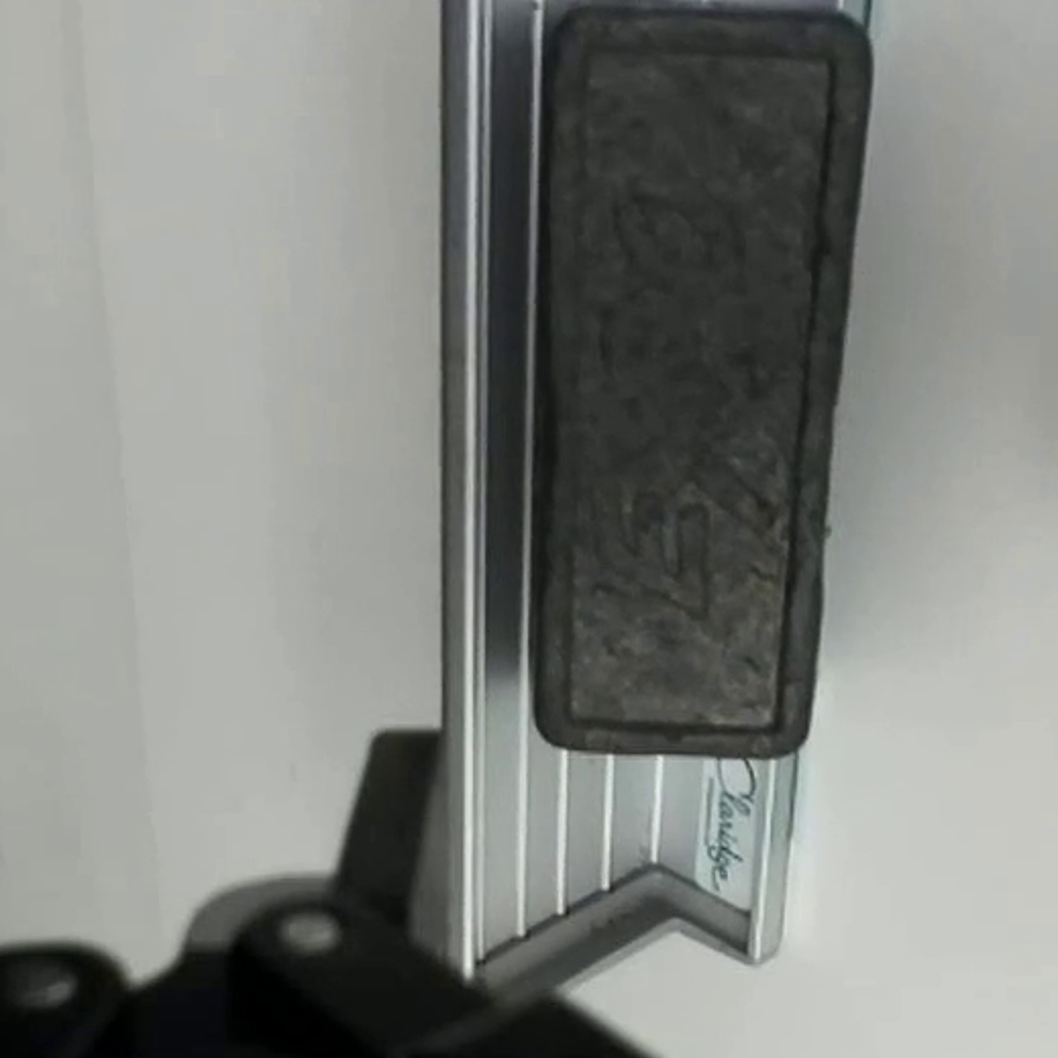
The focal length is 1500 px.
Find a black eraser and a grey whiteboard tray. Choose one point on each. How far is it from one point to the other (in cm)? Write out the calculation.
Black eraser: pixel (700, 96), depth ~ 23.9 cm
Grey whiteboard tray: pixel (592, 851), depth ~ 32.3 cm
Offset across the image ~ 13.5 cm
Depth offset = 32.3 - 23.9 = 8.4 cm
Distance = sqrt(offset across the image**2 + depth offset**2) = sqrt(13.5**2 + 8.4**2) = 15.9 cm
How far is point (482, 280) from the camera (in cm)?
25.8
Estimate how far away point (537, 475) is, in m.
0.269
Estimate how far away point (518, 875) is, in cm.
30.9
